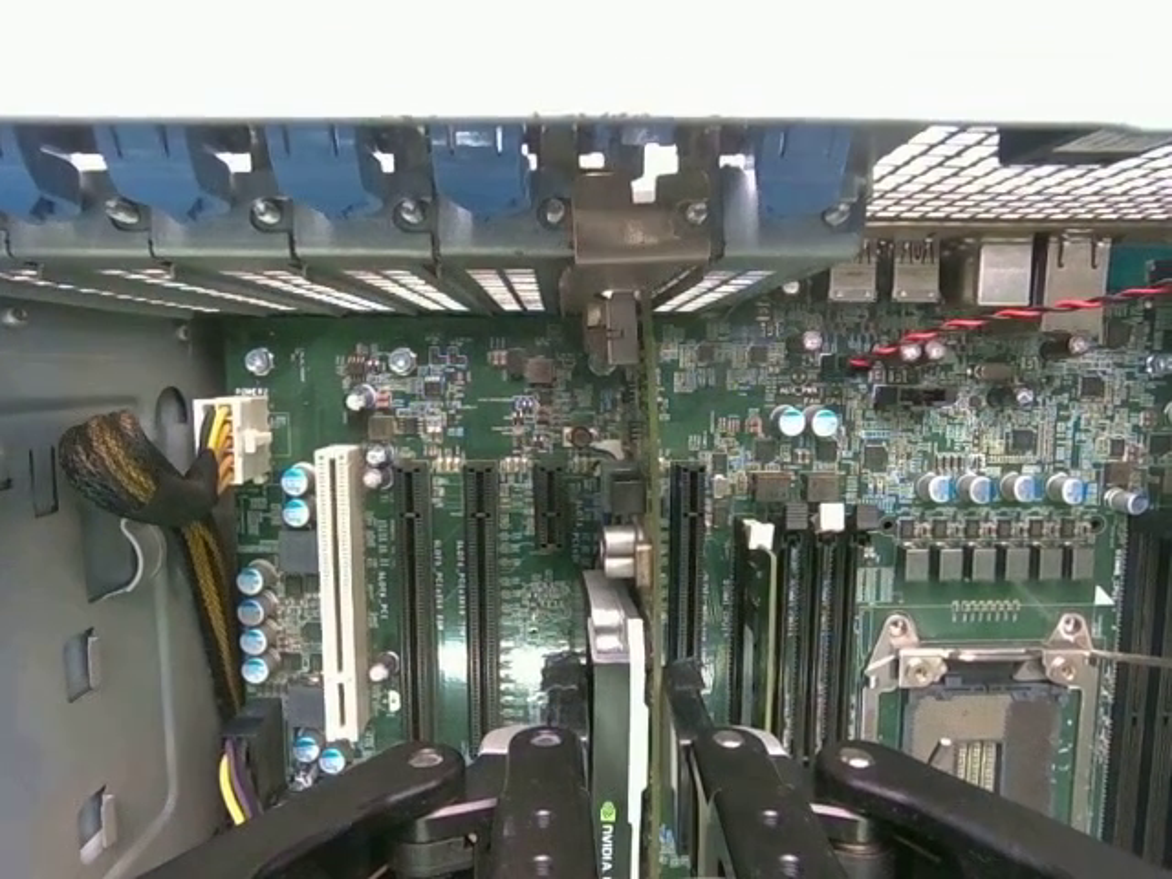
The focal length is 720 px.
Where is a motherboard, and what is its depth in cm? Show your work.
Position in the image: (889, 541)
Edge pixels: (239, 537), (1123, 567)
Apparent size = √((1123 - 239)² + (567 - 537)²) = 885 px
Physical size ≈ 27.4 cm
Depth = focal length · physical size / apparent size = 720 · 27.4 / 885 = 22.3 cm
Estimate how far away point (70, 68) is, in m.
0.060
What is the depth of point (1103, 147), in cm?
8.0
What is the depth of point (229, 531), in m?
0.211
